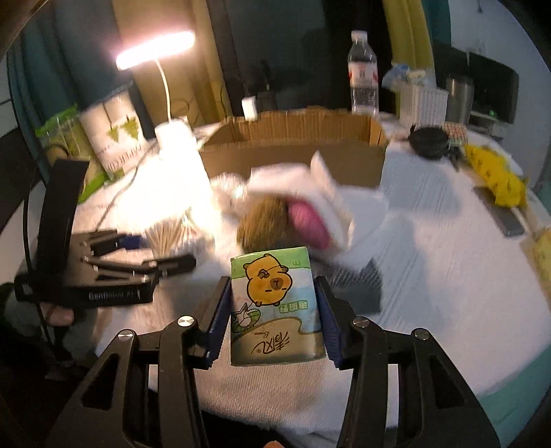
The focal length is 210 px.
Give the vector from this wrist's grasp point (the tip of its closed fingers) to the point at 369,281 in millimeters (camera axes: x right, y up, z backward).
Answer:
(78, -10, -26)

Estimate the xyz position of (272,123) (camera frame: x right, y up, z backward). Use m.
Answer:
(0.001, 0.179, -0.345)

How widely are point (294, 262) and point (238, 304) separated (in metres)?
0.038

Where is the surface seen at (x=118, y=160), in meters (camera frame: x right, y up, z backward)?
(-0.387, 0.162, -0.411)

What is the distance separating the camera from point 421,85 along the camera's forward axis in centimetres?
29.7

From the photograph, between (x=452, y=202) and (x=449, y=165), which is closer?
(x=452, y=202)

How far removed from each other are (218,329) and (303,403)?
0.318ft

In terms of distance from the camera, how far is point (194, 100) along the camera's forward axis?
576 mm

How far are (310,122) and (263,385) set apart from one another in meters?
0.362

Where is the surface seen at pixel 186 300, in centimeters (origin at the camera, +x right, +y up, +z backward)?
(-8.4, -7.4, -18.6)

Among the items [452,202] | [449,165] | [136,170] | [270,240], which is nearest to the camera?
[270,240]

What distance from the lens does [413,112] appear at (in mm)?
343

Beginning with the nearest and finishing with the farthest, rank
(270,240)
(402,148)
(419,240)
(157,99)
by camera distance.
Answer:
(270,240) → (419,240) → (402,148) → (157,99)

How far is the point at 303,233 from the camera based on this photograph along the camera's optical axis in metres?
0.168

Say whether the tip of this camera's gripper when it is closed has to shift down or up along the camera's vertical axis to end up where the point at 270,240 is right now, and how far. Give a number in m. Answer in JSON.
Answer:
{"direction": "up", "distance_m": 0.024}

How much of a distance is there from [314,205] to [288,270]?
0.208 feet

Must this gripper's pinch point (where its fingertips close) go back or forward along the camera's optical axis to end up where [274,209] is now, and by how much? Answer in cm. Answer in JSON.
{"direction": "forward", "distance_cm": 4.5}

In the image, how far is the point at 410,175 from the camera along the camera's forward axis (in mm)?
266

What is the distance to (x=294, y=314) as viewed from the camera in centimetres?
9.6

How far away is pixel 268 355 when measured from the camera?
0.085 metres

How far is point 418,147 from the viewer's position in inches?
11.40

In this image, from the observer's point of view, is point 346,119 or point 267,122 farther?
point 267,122

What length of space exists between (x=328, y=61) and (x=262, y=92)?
0.621 m

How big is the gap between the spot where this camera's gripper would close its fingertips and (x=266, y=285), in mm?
24

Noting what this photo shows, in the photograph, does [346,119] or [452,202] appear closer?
[452,202]

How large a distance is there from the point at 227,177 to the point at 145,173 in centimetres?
29.4

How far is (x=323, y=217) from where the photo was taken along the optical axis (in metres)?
0.151
